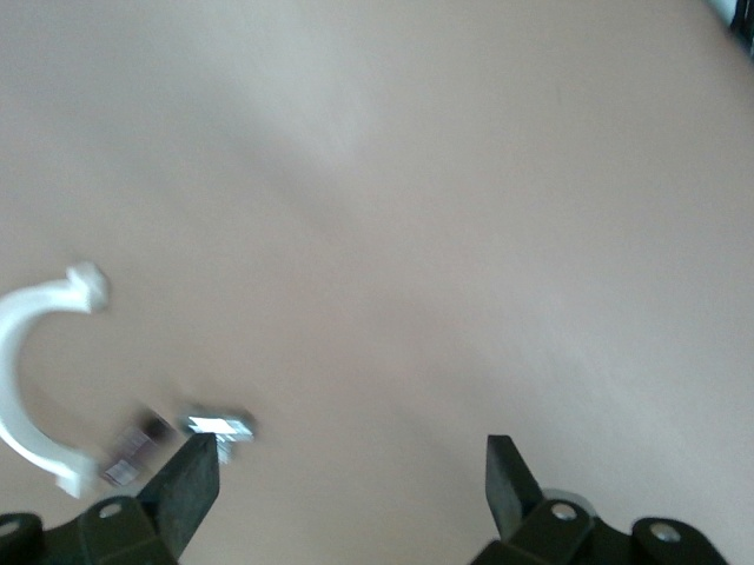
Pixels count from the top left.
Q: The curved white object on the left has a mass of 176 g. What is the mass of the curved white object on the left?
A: The curved white object has a mass of 176 g.
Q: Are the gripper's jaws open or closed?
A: The gripper's jaws are open, with a wide gap between them.
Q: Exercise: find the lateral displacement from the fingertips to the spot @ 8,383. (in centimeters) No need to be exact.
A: left by 32 centimetres
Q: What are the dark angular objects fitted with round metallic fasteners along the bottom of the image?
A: The gripper's fingers
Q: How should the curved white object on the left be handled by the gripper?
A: It should be grasped gently across its narrow curved band and lifted slowly.
